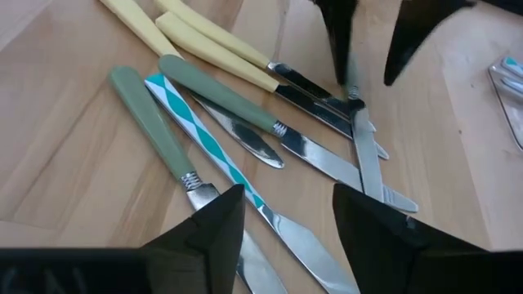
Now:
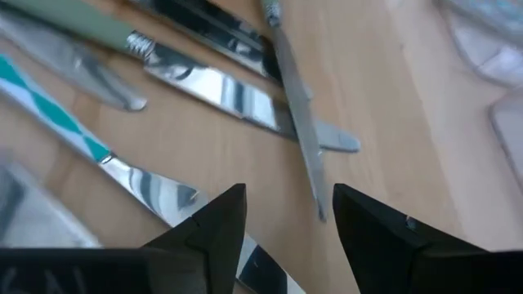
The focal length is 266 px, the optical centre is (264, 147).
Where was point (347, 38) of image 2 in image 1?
[415, 127]
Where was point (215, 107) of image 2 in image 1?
[321, 171]
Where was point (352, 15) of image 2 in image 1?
[420, 107]
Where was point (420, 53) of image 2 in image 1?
[476, 139]
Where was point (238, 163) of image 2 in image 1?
hidden
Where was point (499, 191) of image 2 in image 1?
out of view
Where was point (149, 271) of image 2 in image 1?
on the gripper
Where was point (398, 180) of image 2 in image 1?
hidden
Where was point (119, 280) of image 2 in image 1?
on the gripper
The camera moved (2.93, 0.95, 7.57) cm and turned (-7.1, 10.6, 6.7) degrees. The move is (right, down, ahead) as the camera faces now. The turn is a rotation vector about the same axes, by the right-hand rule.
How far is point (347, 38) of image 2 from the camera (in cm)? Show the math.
Same point in image 1: (415, 127)
Lens distortion: small
With the camera's turn undone = (415, 127) rotated by (7.1, -10.6, -6.7) degrees = (353, 83)
Shift in y = 83 − 38 = 45 px
Pixels from centre = 83 − 147 = -64 px
Depth = (focal length × move down − pixels from centre × move ahead) / shift = (266 × 0.95 − (-64) × 7.57) / 45 = (252.7 − (-484.48)) / 45 = 737.18 / 45 = 16.4 cm
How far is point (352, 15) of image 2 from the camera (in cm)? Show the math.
Same point in image 1: (420, 107)
Lens distortion: small
With the camera's turn undone = (420, 107) rotated by (7.1, -10.6, -6.7) degrees = (356, 63)
Shift in y = 63 − 15 = 48 px
Pixels from centre = 63 − 147 = -84 px
Depth = (focal length × move down − pixels from centre × move ahead) / shift = (266 × 0.95 − (-84) × 7.57) / 48 = (252.7 − (-635.88)) / 48 = 888.58 / 48 = 18.5 cm
